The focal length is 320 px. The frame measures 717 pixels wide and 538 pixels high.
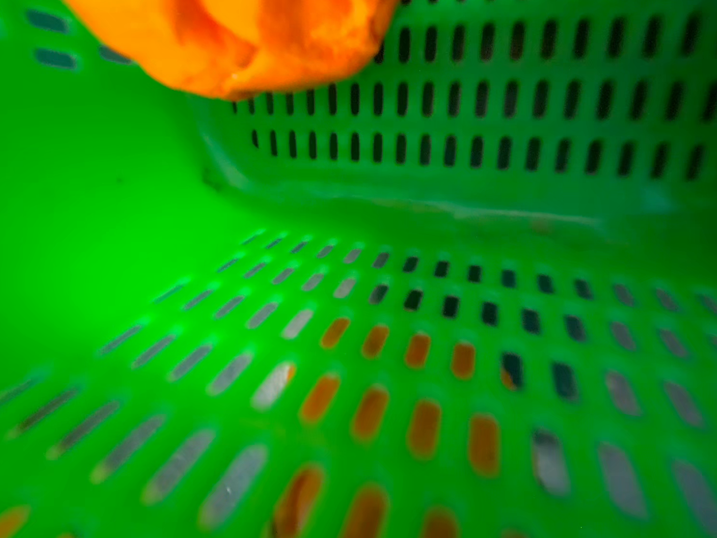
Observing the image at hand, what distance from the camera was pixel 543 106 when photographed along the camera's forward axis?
0.240 feet

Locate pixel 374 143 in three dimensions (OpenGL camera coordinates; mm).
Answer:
(5, 34, -93)

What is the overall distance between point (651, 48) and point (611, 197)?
0.030m

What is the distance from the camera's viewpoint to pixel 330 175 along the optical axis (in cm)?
9.9

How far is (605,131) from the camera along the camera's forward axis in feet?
0.224

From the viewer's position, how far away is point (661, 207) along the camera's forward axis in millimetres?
68

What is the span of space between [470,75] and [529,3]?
1.8 cm

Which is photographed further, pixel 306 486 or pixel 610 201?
pixel 610 201

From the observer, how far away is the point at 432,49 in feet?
0.262

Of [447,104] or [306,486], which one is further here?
[447,104]

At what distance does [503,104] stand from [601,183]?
0.030 m

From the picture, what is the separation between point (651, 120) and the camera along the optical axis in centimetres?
6.4

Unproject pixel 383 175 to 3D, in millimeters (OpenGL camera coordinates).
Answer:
(8, 25, -93)

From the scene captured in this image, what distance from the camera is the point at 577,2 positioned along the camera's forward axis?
6.4 centimetres

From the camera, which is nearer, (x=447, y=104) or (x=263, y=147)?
(x=447, y=104)

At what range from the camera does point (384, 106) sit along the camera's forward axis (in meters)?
0.087

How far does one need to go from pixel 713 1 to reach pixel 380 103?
0.073 meters

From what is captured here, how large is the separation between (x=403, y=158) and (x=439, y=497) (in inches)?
2.92

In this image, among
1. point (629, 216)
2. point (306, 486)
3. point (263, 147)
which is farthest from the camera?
point (263, 147)

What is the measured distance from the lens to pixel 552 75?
6.9 cm

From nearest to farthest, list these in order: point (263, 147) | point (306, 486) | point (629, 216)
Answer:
point (306, 486)
point (629, 216)
point (263, 147)

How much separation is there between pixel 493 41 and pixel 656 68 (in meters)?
0.035

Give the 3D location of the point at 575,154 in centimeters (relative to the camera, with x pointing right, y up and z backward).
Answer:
(5.3, 2.6, -7.2)
